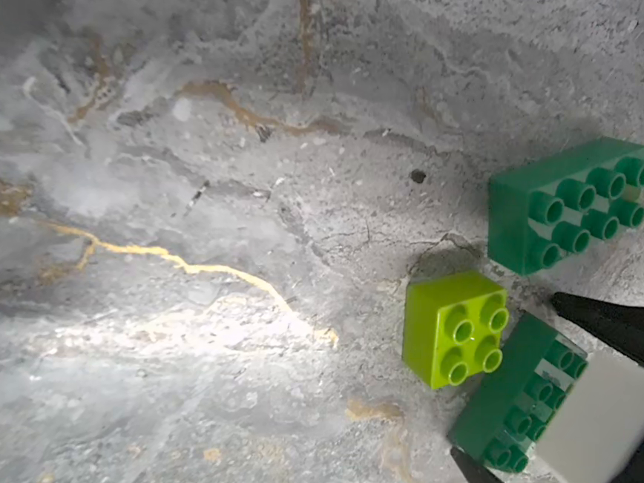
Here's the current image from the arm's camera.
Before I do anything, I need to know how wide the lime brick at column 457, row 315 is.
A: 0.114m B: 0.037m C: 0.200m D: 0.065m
B
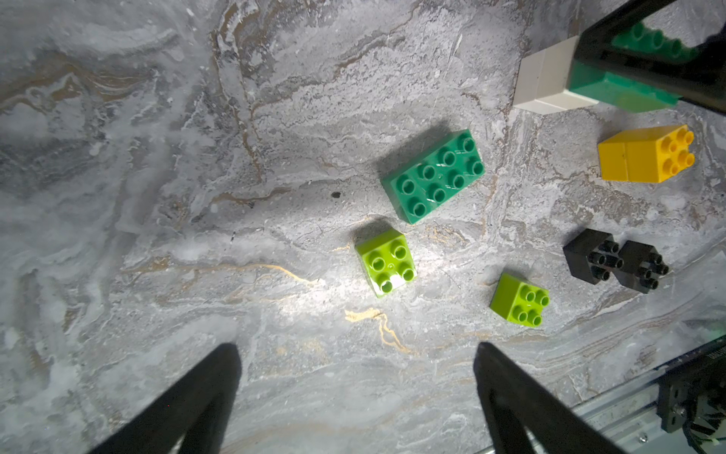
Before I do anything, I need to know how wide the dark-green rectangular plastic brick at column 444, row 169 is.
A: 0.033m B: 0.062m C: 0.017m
A
